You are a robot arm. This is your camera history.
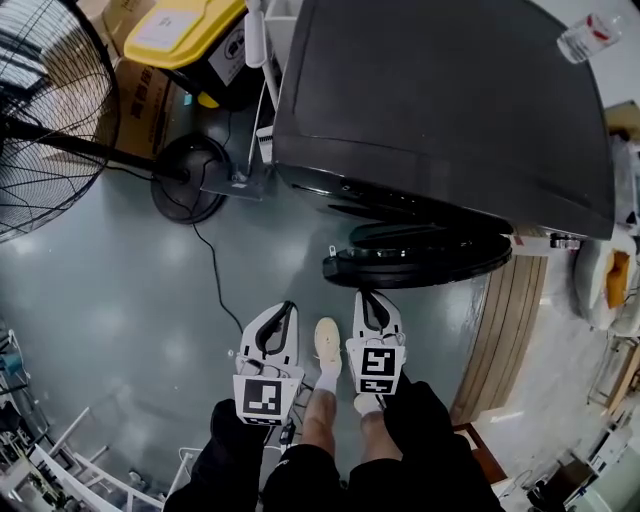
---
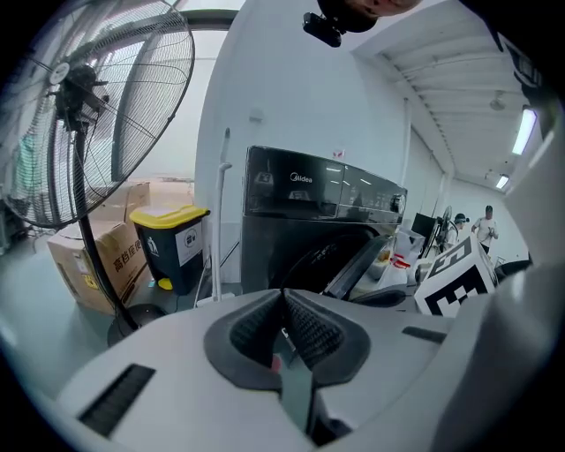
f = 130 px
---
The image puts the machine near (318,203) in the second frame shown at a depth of 29.0 centimetres.
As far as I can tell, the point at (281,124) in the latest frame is 90.6 centimetres from the camera.
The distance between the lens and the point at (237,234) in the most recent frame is 97.2 centimetres.
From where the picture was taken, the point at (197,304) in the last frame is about 65.7 centimetres away.
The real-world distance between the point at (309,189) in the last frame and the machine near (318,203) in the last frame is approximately 3.9 centimetres.
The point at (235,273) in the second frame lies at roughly 104.0 centimetres from the camera.
